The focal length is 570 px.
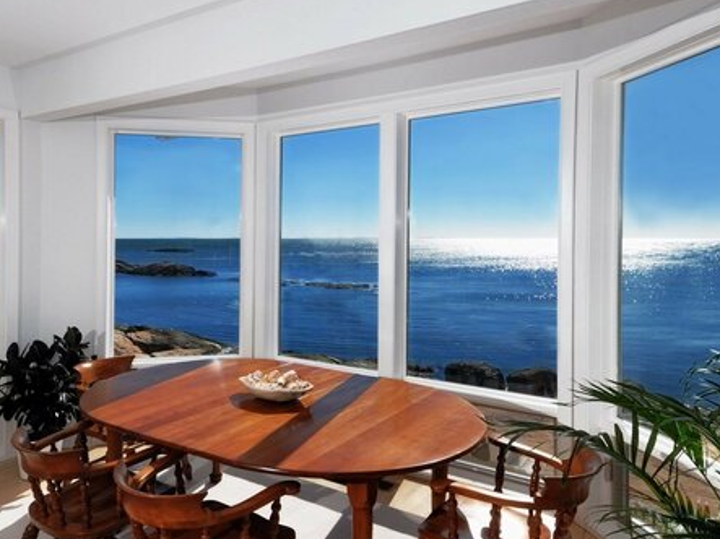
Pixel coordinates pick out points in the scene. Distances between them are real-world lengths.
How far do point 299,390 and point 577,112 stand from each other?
200 cm

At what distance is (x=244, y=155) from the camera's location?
13.8 ft

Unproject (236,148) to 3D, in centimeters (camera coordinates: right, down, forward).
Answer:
(-93, -91, 426)

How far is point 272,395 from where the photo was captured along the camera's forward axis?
252cm

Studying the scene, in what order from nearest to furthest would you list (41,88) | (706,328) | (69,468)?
(69,468)
(706,328)
(41,88)

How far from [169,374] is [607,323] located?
91.6 inches

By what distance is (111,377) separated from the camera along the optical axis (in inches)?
125

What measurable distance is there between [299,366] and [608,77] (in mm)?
2255

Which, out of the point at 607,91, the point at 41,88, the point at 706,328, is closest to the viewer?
the point at 706,328

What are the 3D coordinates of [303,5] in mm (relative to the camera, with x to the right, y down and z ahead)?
(-267, -1233, 2672)

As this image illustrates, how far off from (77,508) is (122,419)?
367 millimetres

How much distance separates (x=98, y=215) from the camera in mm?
4082

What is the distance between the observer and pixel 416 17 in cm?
236

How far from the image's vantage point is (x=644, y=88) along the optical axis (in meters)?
2.76

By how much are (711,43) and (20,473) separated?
447cm

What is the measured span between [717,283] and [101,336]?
3.81 m

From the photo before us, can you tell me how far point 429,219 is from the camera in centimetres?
364

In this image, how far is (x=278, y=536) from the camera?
2.01m

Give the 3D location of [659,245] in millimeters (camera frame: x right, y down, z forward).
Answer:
(1382, -108, 2674)

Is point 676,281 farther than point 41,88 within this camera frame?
No

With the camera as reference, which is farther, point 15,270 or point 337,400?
point 15,270

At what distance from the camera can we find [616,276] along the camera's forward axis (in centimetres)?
292
